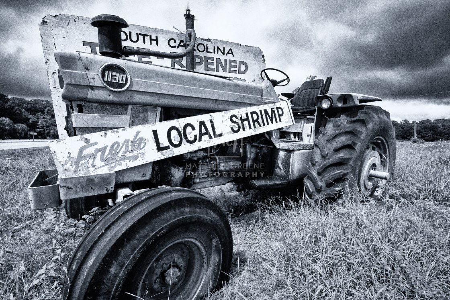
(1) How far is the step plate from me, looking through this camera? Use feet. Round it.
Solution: 8 feet
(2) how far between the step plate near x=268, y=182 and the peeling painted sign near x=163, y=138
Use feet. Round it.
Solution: 4 feet
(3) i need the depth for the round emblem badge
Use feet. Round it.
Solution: 6 feet
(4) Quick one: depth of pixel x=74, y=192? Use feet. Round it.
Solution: 5 feet
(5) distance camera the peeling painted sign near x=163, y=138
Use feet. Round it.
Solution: 6 feet
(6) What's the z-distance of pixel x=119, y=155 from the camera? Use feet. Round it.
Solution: 5 feet
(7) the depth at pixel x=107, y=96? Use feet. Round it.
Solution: 6 feet
